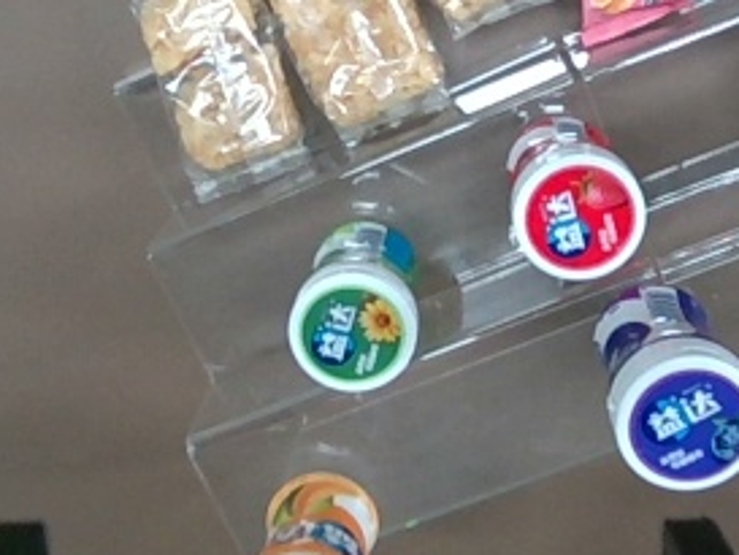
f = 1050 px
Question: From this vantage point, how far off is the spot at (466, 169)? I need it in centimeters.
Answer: 57cm or so.

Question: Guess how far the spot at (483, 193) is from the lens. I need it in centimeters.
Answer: I'd say 58cm.

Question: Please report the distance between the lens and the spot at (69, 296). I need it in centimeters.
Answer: Somewhere near 64cm.

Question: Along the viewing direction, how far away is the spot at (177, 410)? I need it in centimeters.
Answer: It's roughly 66cm from the lens.

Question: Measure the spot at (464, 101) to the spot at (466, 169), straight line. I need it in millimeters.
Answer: ~40mm

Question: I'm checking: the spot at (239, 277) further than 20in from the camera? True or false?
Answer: true

